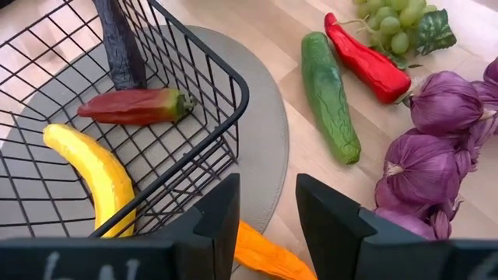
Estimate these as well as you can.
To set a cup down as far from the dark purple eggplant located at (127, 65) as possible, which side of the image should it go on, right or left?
right
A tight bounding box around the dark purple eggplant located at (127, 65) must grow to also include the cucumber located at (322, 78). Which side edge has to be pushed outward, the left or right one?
right
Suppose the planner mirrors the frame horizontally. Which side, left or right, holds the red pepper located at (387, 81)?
left
